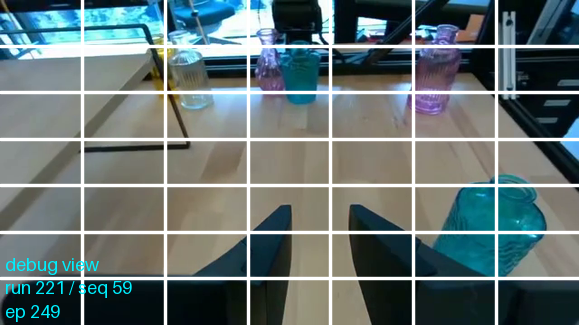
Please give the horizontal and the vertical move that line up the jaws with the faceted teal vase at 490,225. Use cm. 13.8 cm to the right, then 6.1 cm down
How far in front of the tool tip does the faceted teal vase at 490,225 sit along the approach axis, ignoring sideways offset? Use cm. 9.2 cm
